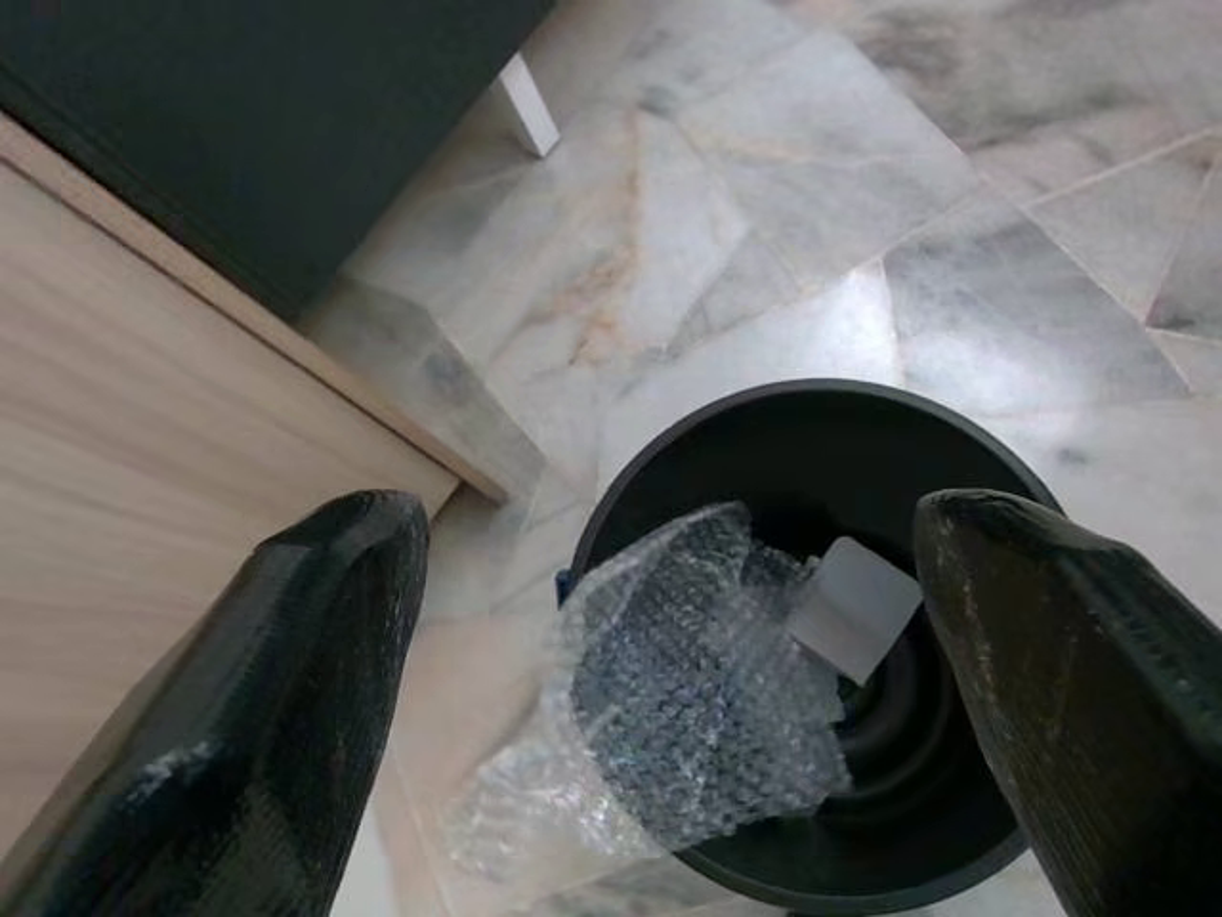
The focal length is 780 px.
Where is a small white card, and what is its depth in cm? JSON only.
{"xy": [858, 608], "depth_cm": 65.9}
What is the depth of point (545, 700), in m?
0.44
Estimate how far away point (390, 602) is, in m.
0.08
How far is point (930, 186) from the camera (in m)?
0.83
